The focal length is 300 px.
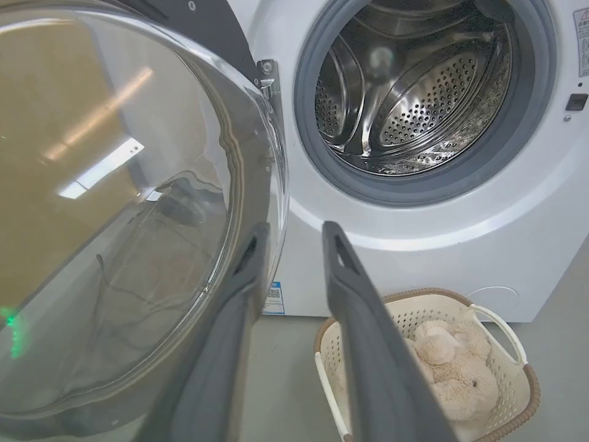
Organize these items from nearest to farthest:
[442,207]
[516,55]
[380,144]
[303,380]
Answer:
[516,55] → [442,207] → [303,380] → [380,144]

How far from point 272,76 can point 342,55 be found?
39.3 centimetres

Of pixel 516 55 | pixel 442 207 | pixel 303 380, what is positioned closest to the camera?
pixel 516 55

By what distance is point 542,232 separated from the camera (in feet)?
1.542

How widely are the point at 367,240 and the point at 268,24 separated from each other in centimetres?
36.4

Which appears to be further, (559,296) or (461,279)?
(559,296)

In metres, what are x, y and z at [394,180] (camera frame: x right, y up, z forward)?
(0.167, 0.068, 0.498)

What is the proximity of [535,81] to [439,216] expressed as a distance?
0.742 feet

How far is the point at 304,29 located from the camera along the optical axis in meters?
0.359

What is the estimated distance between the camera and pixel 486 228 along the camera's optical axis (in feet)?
1.582

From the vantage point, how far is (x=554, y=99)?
0.369 metres

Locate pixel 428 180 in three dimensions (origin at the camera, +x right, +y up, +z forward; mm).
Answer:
(220, 66, 484)

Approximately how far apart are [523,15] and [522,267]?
0.405 metres

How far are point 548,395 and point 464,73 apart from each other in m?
0.650

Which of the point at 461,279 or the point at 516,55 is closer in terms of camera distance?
the point at 516,55

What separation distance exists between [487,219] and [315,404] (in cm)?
44.5

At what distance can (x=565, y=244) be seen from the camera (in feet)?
1.568

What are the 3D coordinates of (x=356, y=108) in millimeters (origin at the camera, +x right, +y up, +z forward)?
(158, 293, 763)

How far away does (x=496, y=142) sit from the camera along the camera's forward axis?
0.431 meters

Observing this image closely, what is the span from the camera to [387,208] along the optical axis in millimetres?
498

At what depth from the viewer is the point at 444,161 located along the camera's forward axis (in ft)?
1.626

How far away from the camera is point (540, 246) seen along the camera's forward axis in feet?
1.597

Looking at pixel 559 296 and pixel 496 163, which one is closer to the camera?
pixel 496 163
